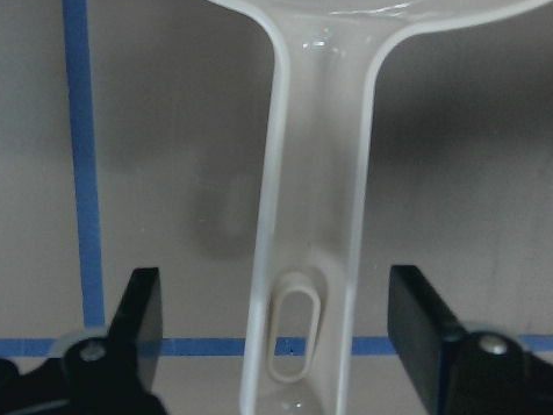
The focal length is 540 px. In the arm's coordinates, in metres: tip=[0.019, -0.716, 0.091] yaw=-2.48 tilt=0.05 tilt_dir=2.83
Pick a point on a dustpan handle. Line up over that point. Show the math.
Dustpan handle: at (308, 224)
Spot straight below the gripper: (273, 270)
Gap right in the picture ≈ 0.012 m
Gap up in the picture ≈ 0.012 m
Picture right, in the arm's axes = (cos(yaw), sin(yaw)) = (cos(-2.48), sin(-2.48)) = (-0.789, -0.614)
Picture up, in the arm's axes = (-sin(yaw), cos(yaw)) = (0.614, -0.789)
Move = gap right × picture right + gap up × picture up = 0.012 × (-0.789, -0.614) + 0.012 × (0.614, -0.789) = (-0.002, -0.017) m
Target = tip + move = (0.019, -0.716) + (-0.002, -0.017) = (0.017, -0.733) m
Distance to move = √((-0.002)² + (-0.017)²) = 0.017 m
Lined up before the move (within 0.02 m)? 0.017 < 0.02, so yes
